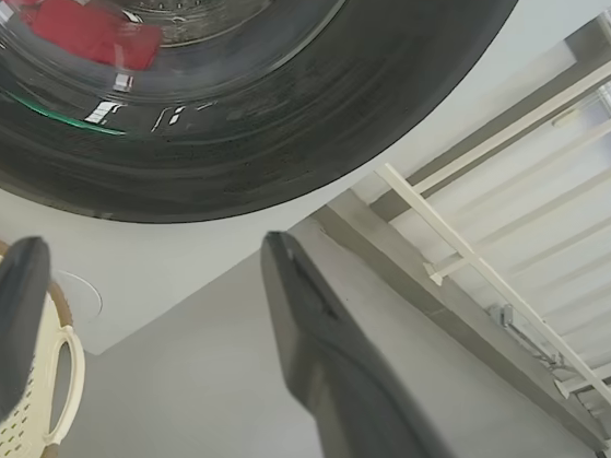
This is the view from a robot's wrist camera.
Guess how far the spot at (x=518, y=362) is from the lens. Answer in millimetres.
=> Around 2247 mm.
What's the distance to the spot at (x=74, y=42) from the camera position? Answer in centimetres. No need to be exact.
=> Around 39 cm.
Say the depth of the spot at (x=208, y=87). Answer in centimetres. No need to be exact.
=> Around 41 cm.
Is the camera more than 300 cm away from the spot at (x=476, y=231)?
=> No.
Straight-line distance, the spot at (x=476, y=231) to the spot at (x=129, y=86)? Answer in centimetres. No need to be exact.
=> Around 179 cm.
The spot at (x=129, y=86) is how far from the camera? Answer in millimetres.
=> Around 410 mm.
